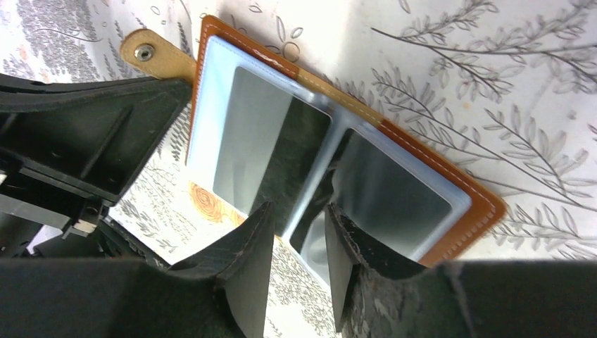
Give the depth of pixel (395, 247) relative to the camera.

approx. 137 millimetres

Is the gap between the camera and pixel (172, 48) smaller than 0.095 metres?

nope

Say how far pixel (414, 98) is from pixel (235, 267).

approx. 92 millimetres

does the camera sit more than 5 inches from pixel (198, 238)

yep

